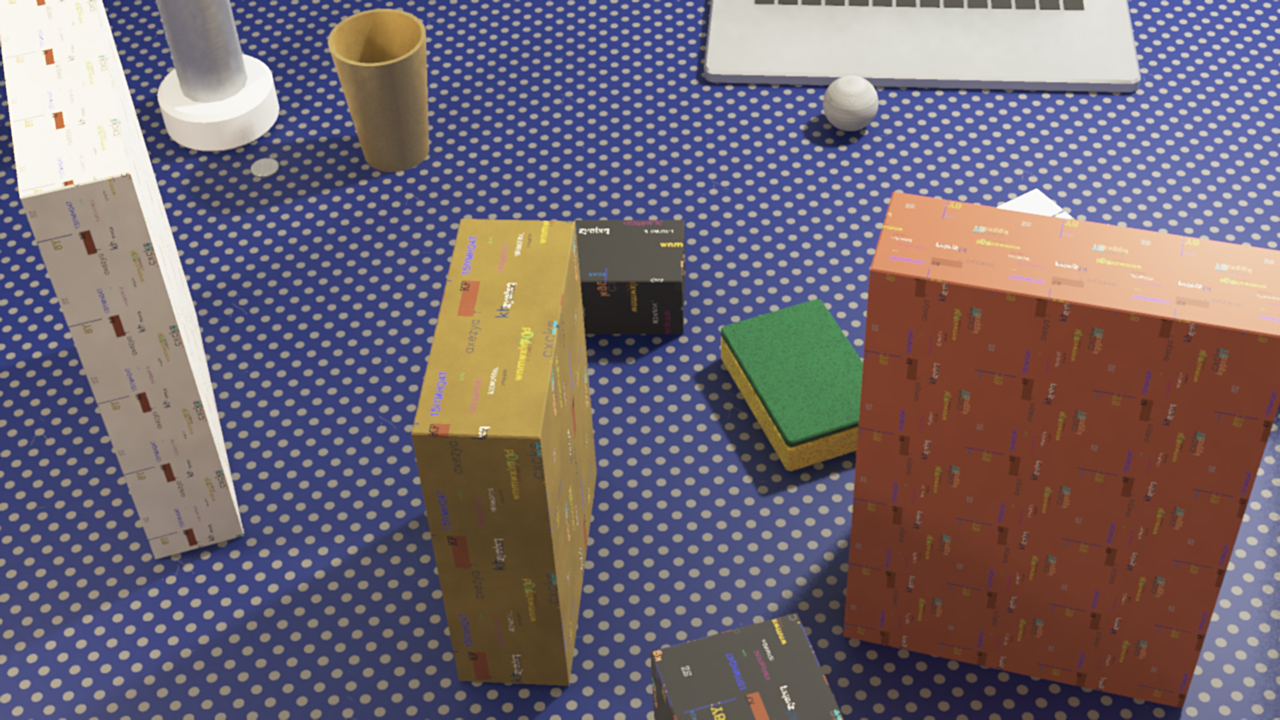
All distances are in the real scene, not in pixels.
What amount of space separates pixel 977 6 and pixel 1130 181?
224 millimetres

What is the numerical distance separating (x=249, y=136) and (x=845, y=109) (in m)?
0.450

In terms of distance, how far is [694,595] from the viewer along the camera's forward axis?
103.8cm

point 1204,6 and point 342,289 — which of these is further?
point 1204,6

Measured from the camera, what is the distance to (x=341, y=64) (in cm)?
125.4

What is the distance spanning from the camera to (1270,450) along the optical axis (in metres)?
1.099

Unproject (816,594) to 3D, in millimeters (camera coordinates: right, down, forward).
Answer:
(103, 137, 1035)

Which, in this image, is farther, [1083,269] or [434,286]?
[434,286]

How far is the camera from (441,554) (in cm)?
92.0

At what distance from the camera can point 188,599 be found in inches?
41.35

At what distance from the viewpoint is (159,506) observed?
104.3 cm

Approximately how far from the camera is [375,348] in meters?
1.193

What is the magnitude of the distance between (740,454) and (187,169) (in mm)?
504

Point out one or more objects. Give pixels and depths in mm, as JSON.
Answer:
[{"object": "box", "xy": [1056, 441], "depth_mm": 854}]

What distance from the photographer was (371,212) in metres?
1.293

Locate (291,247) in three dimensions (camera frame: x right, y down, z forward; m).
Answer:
(-0.249, -0.081, 1.269)

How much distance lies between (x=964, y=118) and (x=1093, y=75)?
10.7 centimetres
